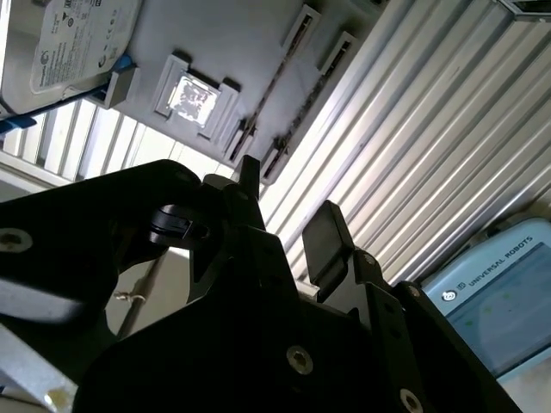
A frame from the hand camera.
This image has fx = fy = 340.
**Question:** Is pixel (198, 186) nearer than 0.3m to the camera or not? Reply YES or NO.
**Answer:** YES.

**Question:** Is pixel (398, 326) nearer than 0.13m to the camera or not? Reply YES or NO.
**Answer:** YES.

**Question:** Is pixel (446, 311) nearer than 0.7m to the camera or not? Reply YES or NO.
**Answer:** YES.

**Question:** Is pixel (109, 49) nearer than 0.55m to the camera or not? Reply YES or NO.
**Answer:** YES.

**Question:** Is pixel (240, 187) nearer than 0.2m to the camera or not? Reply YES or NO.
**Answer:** YES.

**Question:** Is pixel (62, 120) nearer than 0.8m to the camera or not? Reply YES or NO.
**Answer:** YES.

